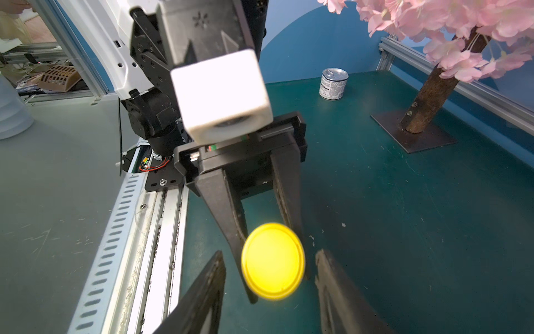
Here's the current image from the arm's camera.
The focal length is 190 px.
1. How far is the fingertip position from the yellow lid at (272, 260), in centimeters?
0.3 cm
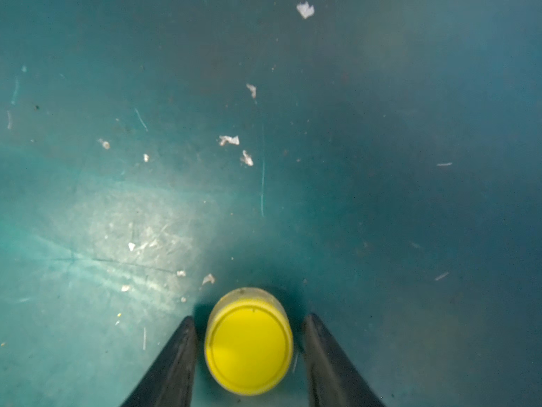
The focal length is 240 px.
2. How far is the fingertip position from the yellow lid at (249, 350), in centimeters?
1.1 cm
